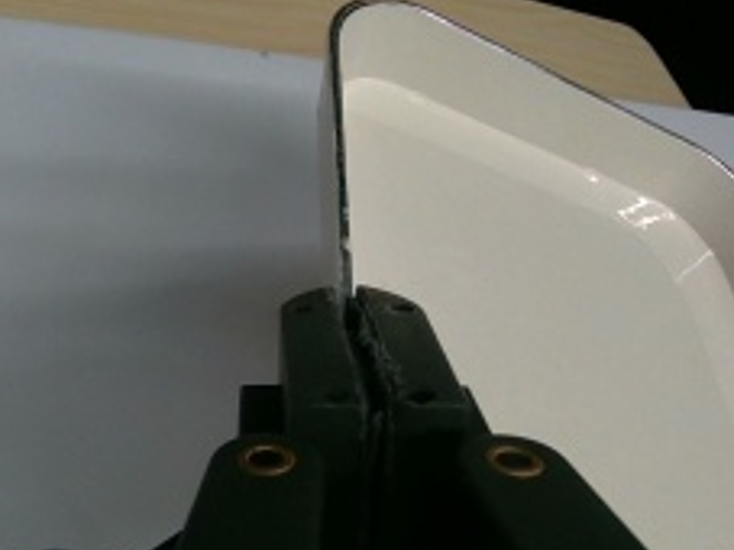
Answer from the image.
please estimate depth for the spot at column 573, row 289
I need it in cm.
19.2 cm

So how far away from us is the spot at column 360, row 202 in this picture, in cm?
16.7 cm

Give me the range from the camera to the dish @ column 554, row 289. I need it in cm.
18.8 cm

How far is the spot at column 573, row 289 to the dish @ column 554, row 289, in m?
0.007 m

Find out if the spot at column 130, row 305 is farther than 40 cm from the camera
no

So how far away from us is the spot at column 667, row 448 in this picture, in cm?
17.7 cm

